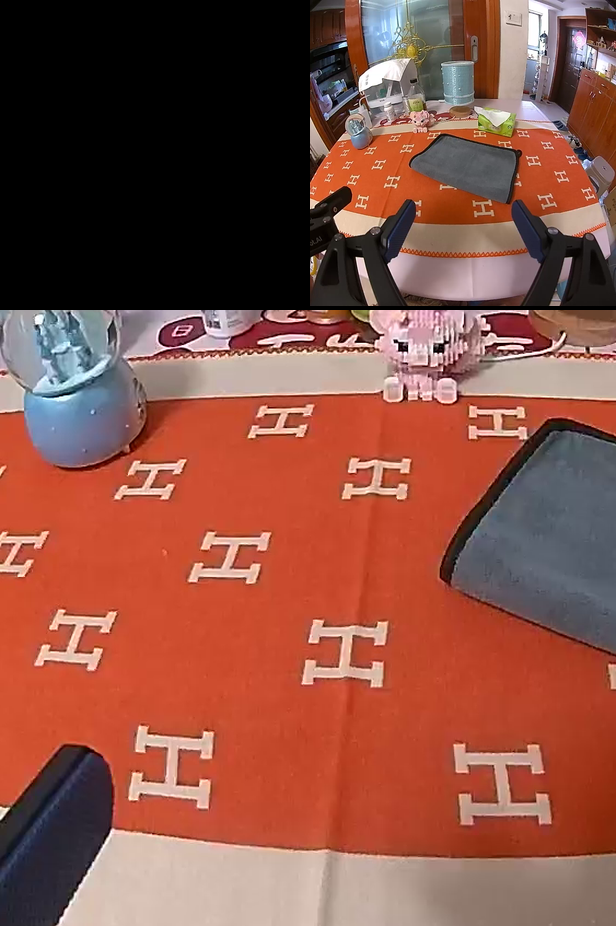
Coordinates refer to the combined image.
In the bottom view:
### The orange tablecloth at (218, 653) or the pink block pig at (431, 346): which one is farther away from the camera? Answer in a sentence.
I think the pink block pig.

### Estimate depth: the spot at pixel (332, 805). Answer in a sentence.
I'd estimate 332 mm.

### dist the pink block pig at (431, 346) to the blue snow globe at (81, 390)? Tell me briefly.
About 275 mm apart.

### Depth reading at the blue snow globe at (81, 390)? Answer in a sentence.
I'd say 476 mm.

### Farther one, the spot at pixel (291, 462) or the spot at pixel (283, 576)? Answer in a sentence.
That would be the spot at pixel (291, 462).

